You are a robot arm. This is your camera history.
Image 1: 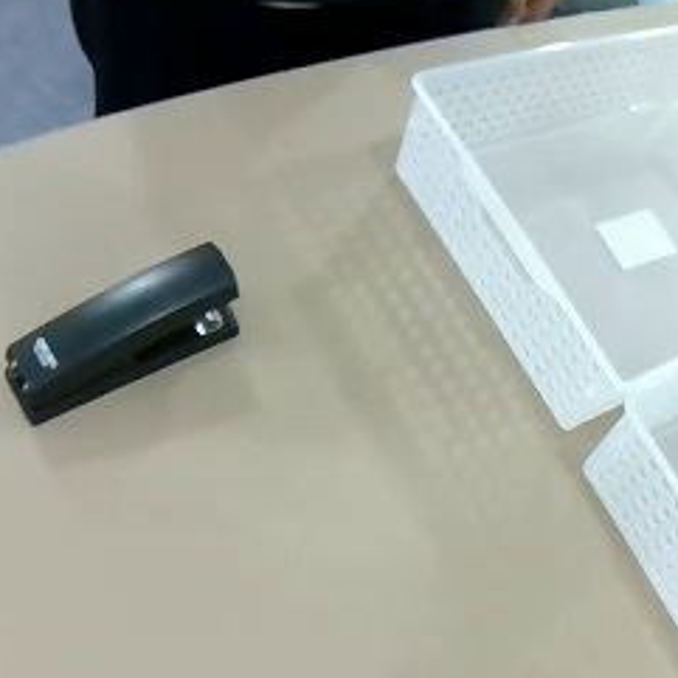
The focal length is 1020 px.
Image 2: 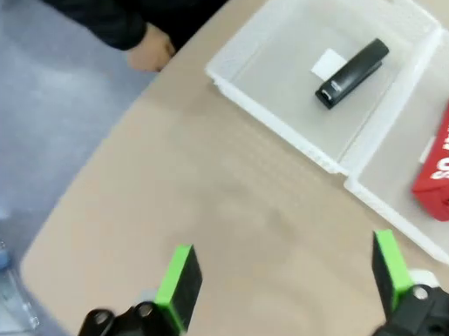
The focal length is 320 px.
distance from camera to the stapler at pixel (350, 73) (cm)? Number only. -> 40.1
